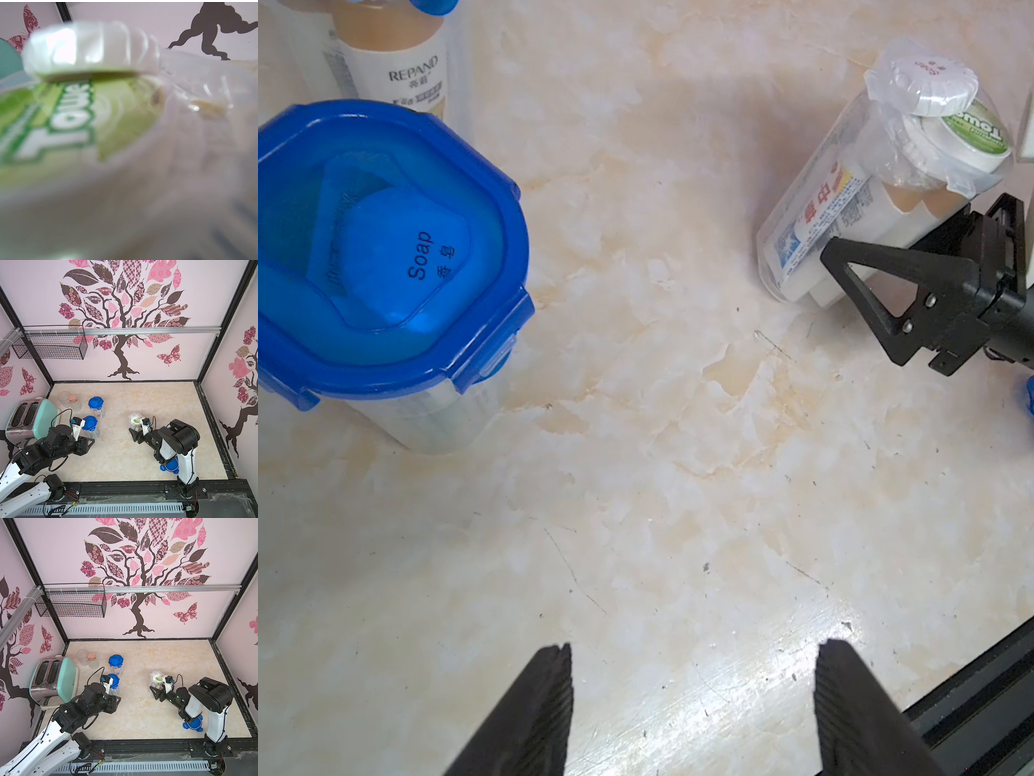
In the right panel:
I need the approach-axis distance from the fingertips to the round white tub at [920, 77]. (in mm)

The forward distance from the fingertips along the gripper's pointing direction to the round white tub at [920, 77] is 214 millimeters.

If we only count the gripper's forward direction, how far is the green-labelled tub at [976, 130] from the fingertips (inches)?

The forward distance from the fingertips along the gripper's pointing direction to the green-labelled tub at [976, 130] is 8.1 inches.

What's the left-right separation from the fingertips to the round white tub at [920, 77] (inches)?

Laterally, the round white tub at [920, 77] lies away from the gripper tips by 4.3 inches to the right.

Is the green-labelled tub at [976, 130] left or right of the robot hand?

In this image, the green-labelled tub at [976, 130] sits on the gripper's right.

